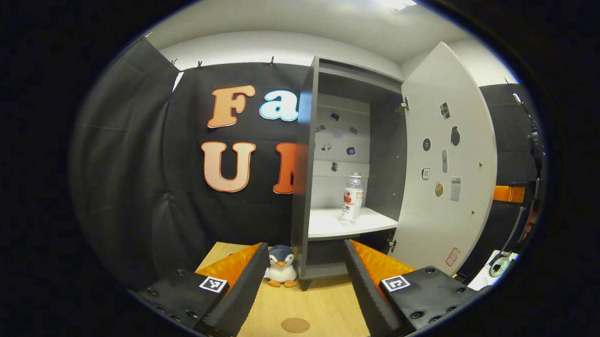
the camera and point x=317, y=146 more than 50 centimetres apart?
Yes

